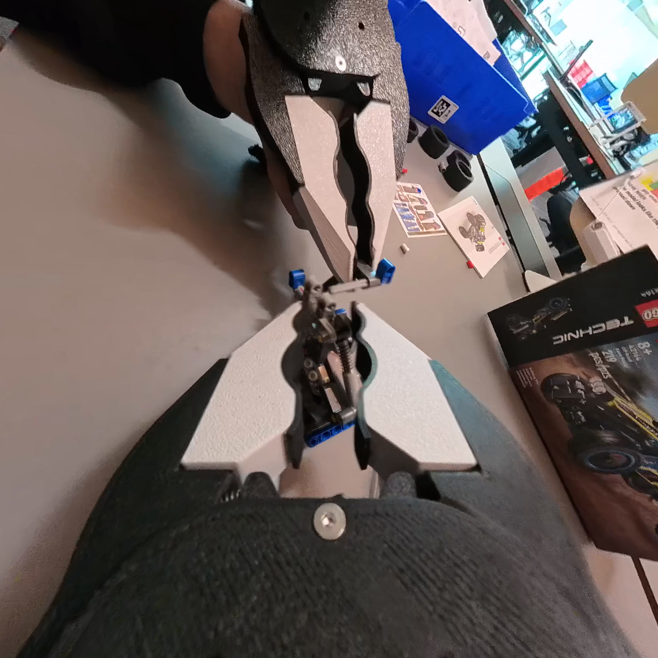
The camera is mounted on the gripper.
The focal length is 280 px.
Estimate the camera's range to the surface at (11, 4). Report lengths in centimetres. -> About 16.1 cm.
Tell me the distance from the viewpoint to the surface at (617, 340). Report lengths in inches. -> Looks like 9.5 in.
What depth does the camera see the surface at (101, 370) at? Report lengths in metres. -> Roughly 0.132 m from the viewpoint.
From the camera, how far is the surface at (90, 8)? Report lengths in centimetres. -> About 15.5 cm.
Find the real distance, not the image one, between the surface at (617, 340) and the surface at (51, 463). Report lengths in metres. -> approx 0.390 m
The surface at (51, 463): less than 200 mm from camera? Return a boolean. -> True
